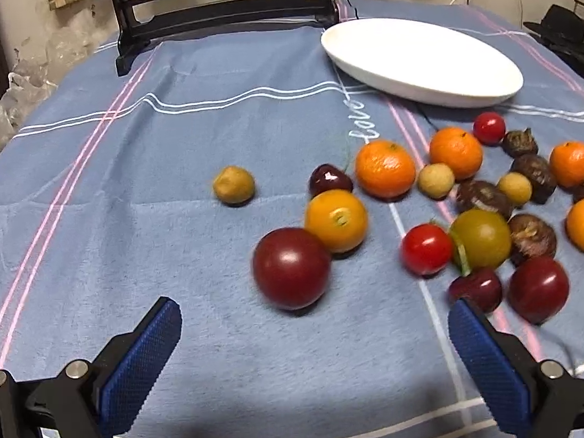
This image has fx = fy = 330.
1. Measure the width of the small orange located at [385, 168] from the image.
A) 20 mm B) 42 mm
B
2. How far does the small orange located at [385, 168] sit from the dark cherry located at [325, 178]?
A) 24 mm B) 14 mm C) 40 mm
C
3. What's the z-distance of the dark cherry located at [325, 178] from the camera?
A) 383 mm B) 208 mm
B
